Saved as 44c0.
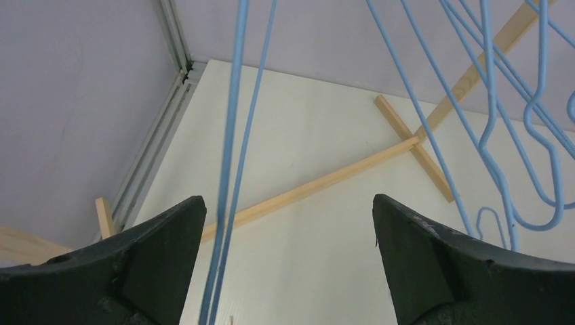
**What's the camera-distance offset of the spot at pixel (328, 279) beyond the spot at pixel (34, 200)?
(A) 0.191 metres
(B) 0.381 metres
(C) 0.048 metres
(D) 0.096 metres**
D

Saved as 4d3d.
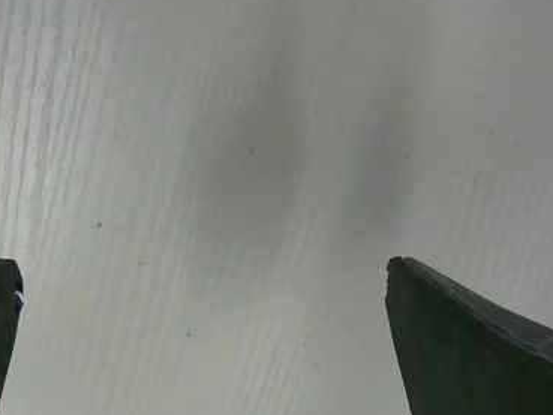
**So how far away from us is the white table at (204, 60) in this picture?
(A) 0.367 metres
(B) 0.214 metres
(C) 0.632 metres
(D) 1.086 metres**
B

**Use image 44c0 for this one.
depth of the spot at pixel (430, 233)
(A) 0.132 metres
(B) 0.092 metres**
B

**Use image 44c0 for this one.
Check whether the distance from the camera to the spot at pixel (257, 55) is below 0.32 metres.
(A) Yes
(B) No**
B

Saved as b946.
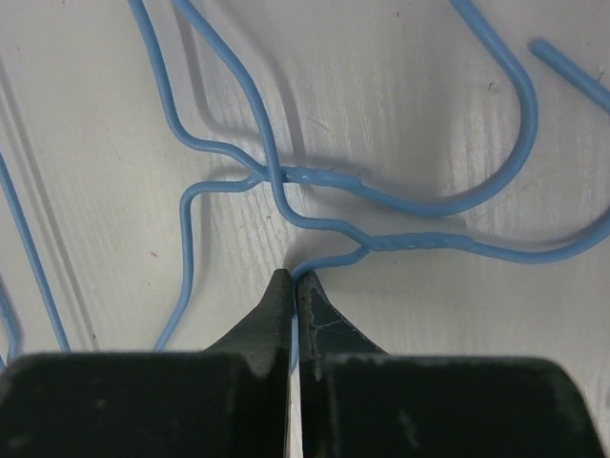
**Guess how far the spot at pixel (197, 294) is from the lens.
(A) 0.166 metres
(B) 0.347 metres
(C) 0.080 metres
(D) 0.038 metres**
A

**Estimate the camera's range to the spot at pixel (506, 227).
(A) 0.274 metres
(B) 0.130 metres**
B

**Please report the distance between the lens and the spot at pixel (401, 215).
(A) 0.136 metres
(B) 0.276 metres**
A

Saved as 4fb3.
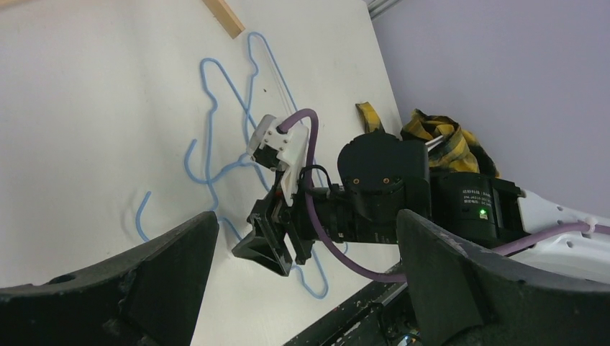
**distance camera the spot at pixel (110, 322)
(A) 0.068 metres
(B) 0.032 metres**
A

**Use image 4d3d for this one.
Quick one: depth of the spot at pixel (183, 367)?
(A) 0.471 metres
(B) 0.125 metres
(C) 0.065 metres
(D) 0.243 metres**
D

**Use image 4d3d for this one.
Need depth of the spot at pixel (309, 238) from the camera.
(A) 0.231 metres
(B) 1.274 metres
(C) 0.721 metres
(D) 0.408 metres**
A

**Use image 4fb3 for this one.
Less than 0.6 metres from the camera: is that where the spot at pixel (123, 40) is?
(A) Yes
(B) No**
A

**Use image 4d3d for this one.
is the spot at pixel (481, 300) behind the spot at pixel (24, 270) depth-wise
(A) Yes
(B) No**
B

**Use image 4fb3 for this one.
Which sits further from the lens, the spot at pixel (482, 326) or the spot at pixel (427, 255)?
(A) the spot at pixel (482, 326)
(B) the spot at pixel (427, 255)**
B

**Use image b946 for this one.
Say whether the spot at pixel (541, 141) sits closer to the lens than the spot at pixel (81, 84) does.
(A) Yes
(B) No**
A

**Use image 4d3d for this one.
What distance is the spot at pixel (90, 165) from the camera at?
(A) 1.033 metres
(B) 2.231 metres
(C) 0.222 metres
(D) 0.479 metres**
C

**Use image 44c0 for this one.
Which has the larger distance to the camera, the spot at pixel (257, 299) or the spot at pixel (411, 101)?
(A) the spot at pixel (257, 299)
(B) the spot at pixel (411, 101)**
B

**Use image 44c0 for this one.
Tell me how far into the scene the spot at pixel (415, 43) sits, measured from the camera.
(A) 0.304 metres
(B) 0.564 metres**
B

